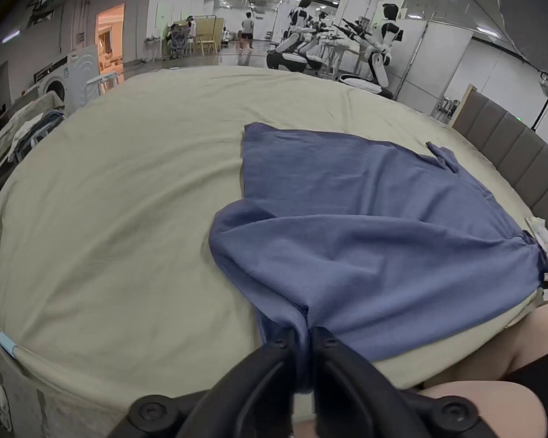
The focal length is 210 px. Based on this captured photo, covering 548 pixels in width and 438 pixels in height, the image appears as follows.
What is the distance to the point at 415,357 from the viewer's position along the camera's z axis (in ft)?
0.38

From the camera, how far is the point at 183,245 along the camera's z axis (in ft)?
0.51

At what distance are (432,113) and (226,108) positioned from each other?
10.302ft

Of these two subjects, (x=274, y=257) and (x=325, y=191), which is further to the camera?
(x=325, y=191)

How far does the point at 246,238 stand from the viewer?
0.511ft

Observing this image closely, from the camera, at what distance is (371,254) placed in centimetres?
16.8

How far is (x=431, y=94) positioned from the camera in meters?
2.02

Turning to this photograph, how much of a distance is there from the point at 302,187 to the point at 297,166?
0.123ft

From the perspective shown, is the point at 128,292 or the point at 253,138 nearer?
the point at 128,292

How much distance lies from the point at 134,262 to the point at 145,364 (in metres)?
0.08

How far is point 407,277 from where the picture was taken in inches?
6.23

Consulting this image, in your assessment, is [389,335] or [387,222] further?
[387,222]

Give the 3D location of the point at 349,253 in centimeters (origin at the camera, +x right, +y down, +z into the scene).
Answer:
(6.5, 3.0, 16.7)

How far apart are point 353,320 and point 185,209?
0.17 m

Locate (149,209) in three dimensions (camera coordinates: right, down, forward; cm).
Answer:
(-11.8, -1.1, 17.5)

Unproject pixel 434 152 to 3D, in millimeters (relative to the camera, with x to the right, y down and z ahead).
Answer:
(410, -190, 416)

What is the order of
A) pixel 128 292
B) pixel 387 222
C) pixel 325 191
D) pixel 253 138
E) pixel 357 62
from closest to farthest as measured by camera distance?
1. pixel 128 292
2. pixel 387 222
3. pixel 325 191
4. pixel 253 138
5. pixel 357 62

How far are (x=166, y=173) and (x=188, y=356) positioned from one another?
185mm

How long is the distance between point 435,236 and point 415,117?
859 millimetres

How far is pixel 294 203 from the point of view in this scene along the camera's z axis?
0.21 m

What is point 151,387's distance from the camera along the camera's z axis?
83 millimetres

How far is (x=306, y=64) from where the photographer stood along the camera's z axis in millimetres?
3140

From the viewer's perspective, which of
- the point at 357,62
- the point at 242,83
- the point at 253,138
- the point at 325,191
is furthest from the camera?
the point at 357,62
